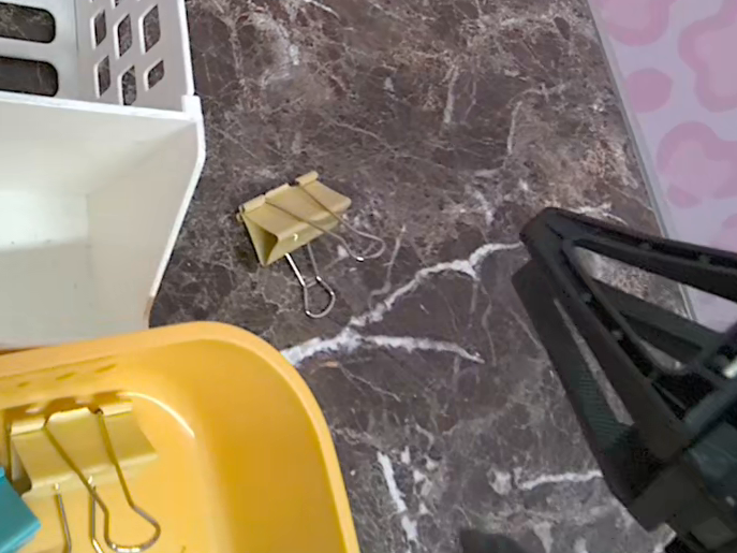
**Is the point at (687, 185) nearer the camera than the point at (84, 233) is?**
No

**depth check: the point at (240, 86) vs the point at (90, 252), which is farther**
point at (240, 86)

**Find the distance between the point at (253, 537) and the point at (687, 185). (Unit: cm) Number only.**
49.9

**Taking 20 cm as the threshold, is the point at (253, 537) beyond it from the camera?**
Yes

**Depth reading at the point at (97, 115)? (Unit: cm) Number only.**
20.1

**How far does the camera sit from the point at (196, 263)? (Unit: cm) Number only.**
31.8

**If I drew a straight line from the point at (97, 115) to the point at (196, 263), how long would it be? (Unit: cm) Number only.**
12.3

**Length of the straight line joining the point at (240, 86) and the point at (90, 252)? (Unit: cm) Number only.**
12.1

